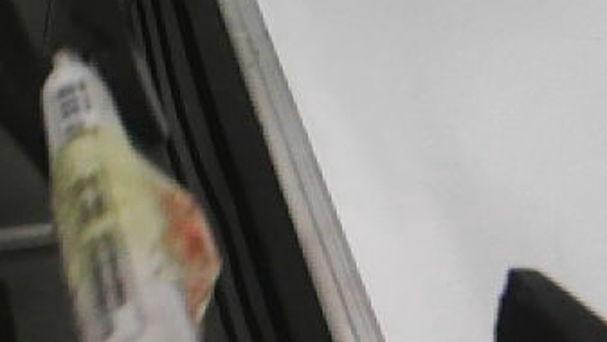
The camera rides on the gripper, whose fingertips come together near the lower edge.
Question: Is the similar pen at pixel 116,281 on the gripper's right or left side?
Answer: left

